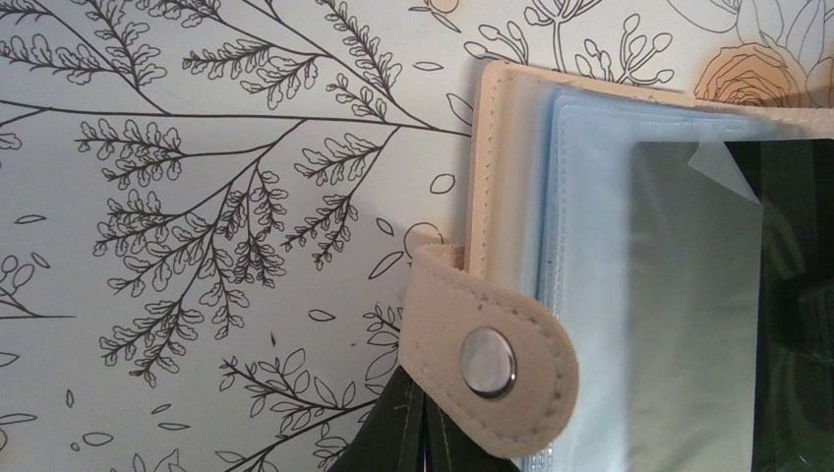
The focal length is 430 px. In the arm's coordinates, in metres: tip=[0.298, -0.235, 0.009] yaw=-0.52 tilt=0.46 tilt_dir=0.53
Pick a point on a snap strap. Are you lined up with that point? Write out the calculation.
Snap strap: at (489, 361)
Going straight down, the gripper lands at: (425, 386)
Gap right in the picture ≈ 0.000 m
Gap up in the picture ≈ 0.017 m
Picture right, in the arm's axes = (cos(yaw), sin(yaw)) = (cos(-0.52), sin(-0.52)) = (0.868, -0.497)
Picture up, in the arm's axes = (-sin(yaw), cos(yaw)) = (0.497, 0.868)
Move = gap right × picture right + gap up × picture up = 0.000 × (0.868, -0.497) + 0.017 × (0.497, 0.868) = (0.008, 0.015) m
Target = tip + move = (0.298, -0.235) + (0.008, 0.015) = (0.306, -0.220) m
Length of the move = √(0.008² + 0.015²) = 0.017 m
Lined up (within 0.02 m)? 0.017 < 0.02, so yes
